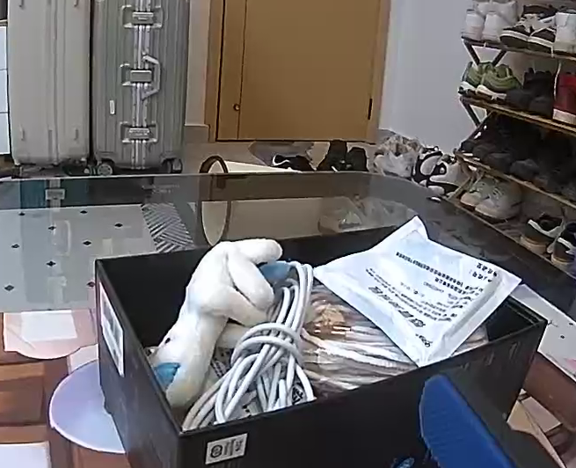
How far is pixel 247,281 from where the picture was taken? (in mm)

232 mm.

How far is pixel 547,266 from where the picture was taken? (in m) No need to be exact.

0.49 m.

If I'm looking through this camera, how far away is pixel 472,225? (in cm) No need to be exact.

58 cm.

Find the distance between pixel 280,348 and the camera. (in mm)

218 mm.

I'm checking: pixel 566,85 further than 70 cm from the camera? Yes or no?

Yes.

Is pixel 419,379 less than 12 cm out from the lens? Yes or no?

No.

